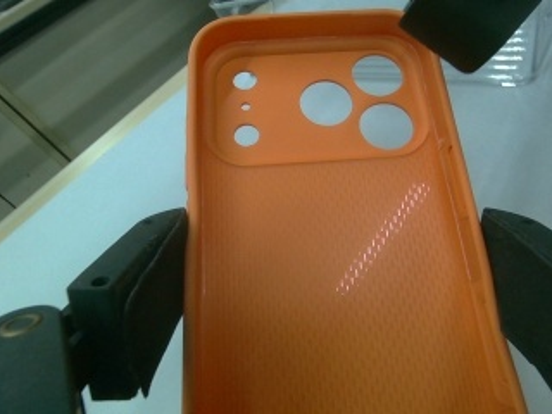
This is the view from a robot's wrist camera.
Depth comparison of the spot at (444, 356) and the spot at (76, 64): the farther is the spot at (76, 64).
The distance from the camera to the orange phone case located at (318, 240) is 9.3cm.
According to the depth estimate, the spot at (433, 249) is 9.0cm from the camera.
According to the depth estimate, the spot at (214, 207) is 9.6cm from the camera.
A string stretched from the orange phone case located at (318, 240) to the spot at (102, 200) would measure 28.4cm.
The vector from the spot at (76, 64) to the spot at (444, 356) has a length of 155.0cm.
